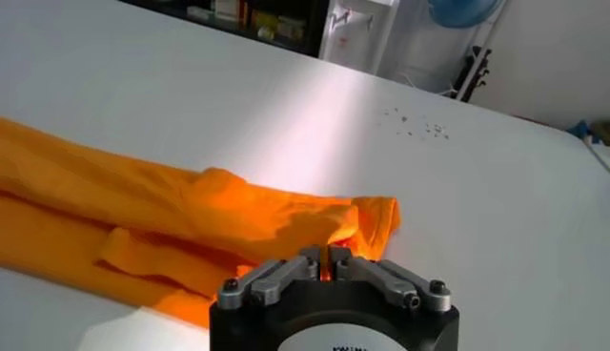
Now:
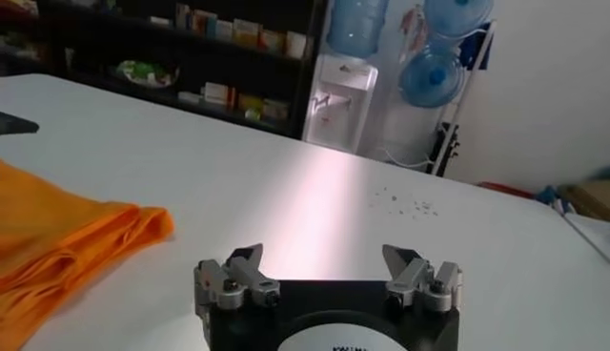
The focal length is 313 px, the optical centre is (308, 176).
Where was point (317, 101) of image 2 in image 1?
[336, 18]
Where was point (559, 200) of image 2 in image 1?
[590, 137]
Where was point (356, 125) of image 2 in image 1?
[377, 47]
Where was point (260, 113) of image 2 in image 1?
[274, 32]
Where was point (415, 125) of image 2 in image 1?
[442, 49]
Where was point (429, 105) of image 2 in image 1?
[460, 25]
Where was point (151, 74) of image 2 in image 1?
out of view
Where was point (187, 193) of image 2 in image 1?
[184, 104]
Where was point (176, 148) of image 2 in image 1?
[175, 59]
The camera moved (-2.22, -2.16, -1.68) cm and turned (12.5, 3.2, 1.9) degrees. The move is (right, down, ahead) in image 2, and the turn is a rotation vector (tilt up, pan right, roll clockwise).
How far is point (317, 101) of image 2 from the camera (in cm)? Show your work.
Same point in image 1: (336, 18)
Lens distortion: small
With the camera's turn undone = (336, 18) rotated by (-12.5, -3.2, -1.9) degrees = (313, 96)
Parallax in y = 96 − 101 = -5 px, too small to triangulate
Depth by eye ≈ 157.6 cm
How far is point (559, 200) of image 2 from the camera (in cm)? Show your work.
Same point in image 1: (590, 137)
Lens distortion: small
With the camera's turn undone = (590, 137) rotated by (-12.5, -3.2, -1.9) degrees = (558, 197)
Parallax in y = 197 − 200 = -3 px, too small to triangulate
Depth by eye ≈ 170.4 cm
